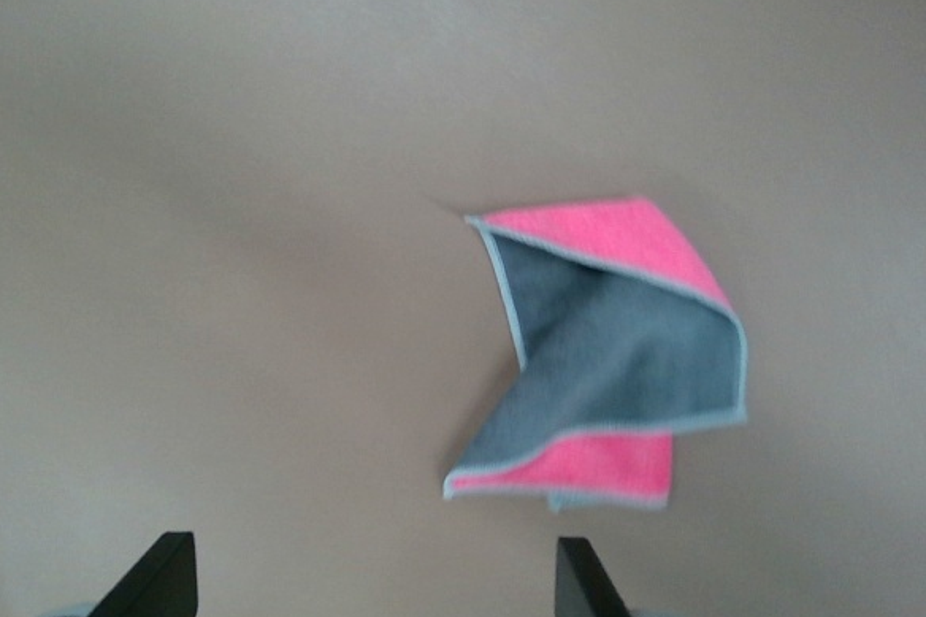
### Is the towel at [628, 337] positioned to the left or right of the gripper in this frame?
right

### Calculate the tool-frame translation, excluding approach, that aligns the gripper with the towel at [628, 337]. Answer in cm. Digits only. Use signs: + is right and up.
[13.8, 2.8]

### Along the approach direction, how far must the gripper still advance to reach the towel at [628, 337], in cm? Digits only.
21.3

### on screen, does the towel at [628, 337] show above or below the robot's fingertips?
above

